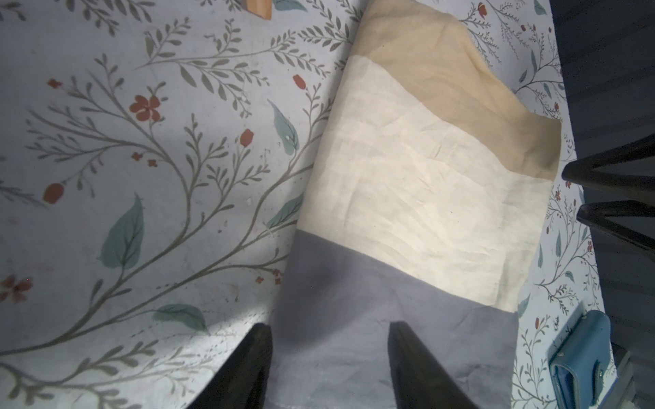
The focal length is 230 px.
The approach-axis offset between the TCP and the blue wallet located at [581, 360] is 8.5 cm.
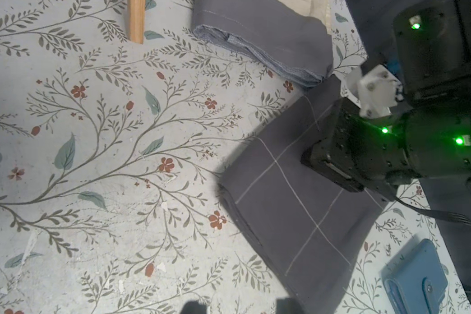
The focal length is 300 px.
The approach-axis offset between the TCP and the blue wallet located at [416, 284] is 21.1 cm.
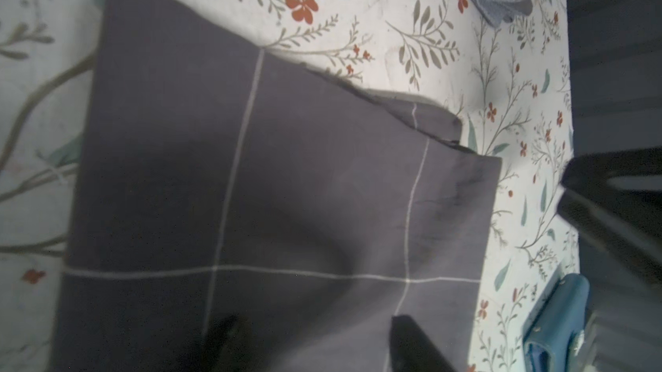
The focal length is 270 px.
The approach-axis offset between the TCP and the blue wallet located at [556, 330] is 9.0 cm.
